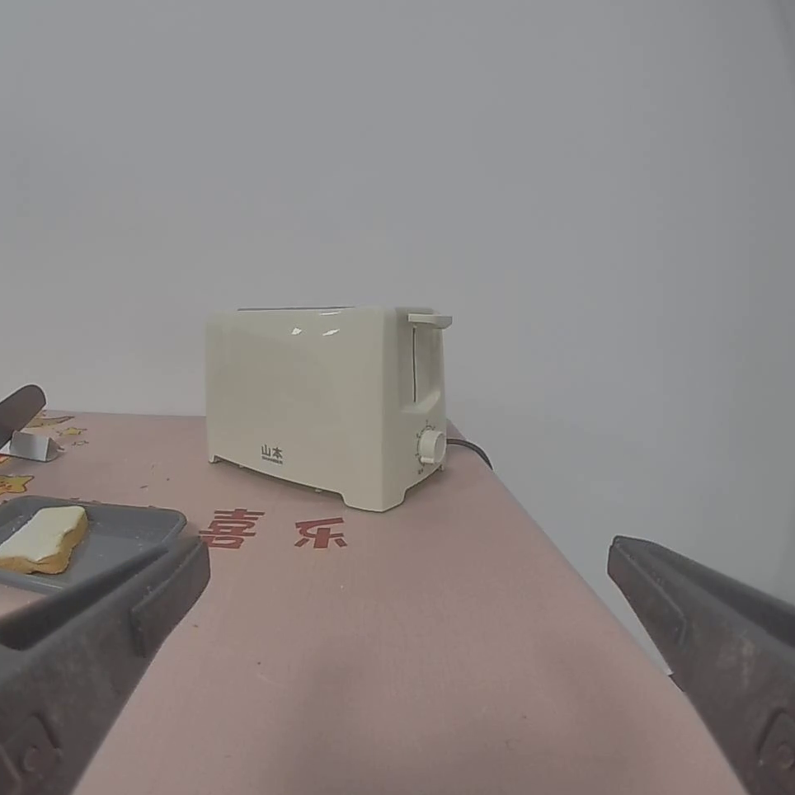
Input: To pick up the toaster, how wide is it across?
Output: 148 millimeters
